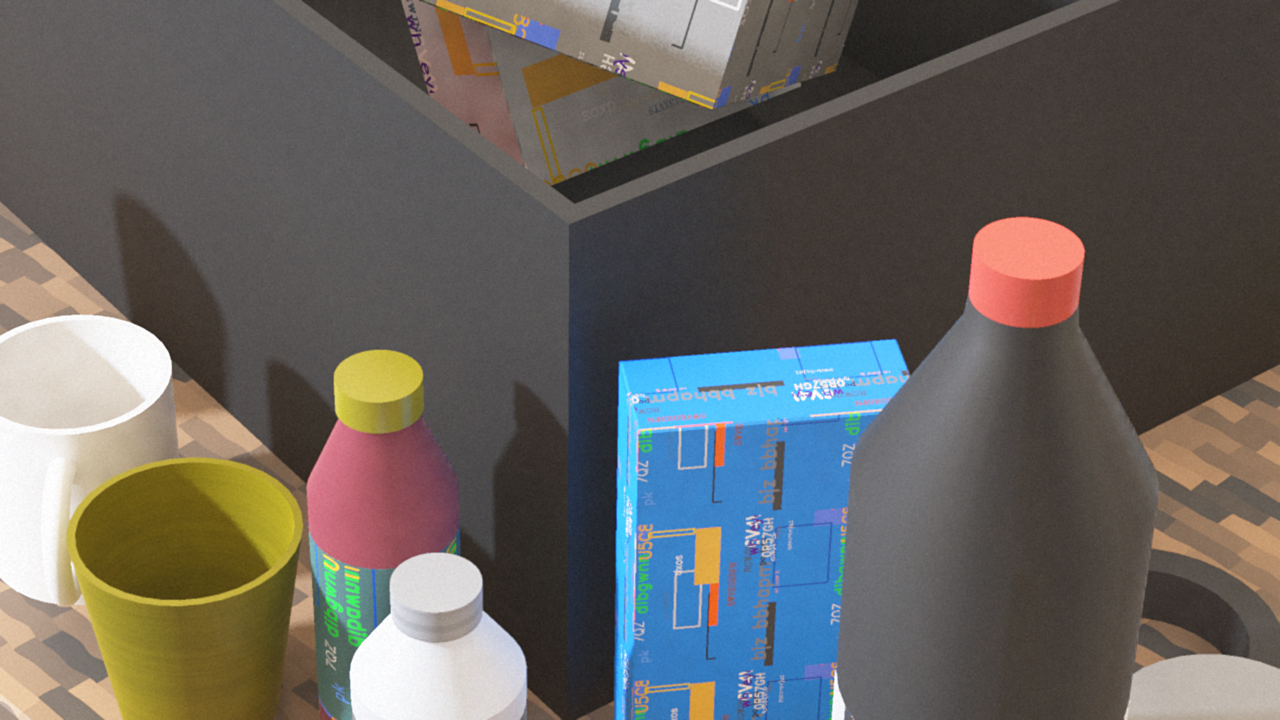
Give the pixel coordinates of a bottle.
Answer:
(999,513)

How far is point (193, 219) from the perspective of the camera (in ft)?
4.148

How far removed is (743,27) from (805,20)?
0.092 metres

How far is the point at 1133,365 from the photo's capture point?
50.16 inches

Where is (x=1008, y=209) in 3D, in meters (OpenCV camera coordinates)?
(0.137, -0.056, 1.170)

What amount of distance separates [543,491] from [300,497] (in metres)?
0.185

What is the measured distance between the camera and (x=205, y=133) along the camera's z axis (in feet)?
4.023

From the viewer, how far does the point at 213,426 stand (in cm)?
129.7

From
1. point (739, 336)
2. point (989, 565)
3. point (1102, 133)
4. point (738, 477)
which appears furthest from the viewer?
point (1102, 133)

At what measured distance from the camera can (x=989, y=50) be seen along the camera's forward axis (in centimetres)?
112.0

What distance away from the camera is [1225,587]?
1187 mm

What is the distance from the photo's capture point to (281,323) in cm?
123.2

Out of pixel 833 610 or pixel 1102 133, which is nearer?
pixel 833 610

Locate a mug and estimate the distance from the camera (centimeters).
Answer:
(72,463), 116.3 centimeters

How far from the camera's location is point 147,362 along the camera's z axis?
1214 mm

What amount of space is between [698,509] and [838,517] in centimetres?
4.8

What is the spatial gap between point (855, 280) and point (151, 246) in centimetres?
33.0

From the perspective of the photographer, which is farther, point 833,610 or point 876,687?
point 833,610

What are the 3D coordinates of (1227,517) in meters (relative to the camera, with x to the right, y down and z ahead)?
(0.235, 0.063, 1.260)
